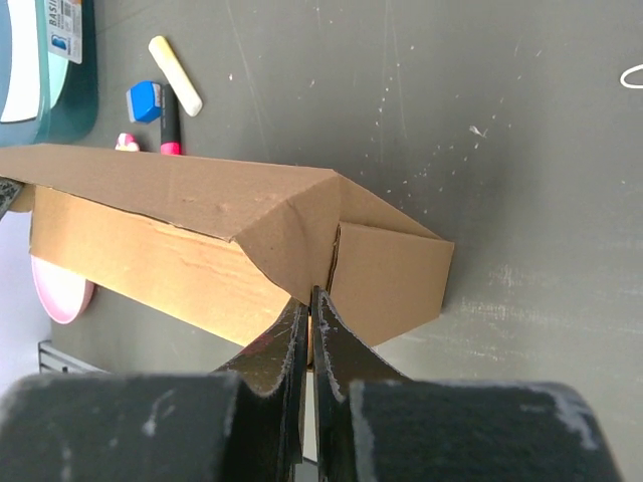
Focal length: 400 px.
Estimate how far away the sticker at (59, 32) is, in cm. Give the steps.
Physical span ~ 4.6 cm
Opposite edges: (47, 32), (81, 32)
Apparent span = 81 - 47 = 34 px
Depth = focal length * physical span / apparent span = 400 * 4.6 / 34 = 54.1 cm
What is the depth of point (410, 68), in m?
0.313
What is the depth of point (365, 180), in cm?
34.4
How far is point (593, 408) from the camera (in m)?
0.259
